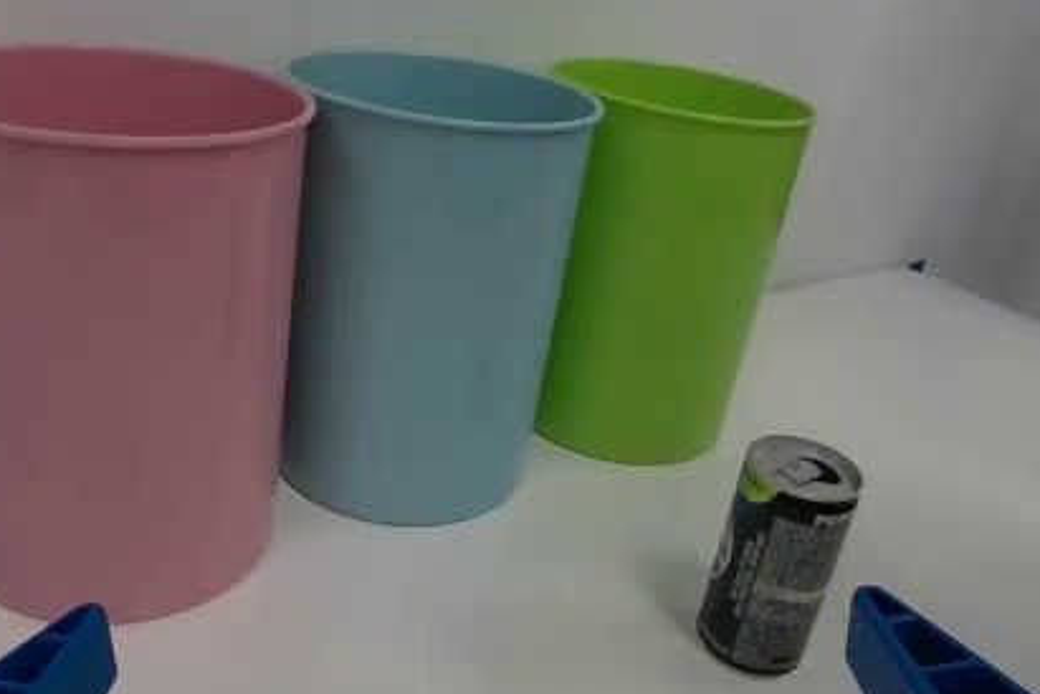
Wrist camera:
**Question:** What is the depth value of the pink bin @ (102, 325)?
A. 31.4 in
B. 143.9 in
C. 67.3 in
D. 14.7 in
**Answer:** D

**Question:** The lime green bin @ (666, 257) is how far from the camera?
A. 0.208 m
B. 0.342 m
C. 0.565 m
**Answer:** C

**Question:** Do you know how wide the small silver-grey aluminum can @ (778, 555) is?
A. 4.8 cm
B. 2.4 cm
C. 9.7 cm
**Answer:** A

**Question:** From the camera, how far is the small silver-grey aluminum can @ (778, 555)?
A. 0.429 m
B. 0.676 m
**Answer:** A

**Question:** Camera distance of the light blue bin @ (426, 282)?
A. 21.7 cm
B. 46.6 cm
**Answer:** B

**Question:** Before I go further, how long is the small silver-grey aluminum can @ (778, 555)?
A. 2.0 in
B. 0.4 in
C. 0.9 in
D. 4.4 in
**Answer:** D

